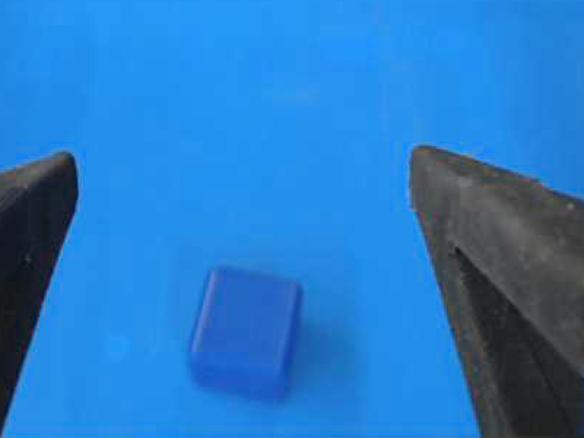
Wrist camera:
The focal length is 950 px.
(1) Please work out how wide the blue block is.
Solution: 0.039 m
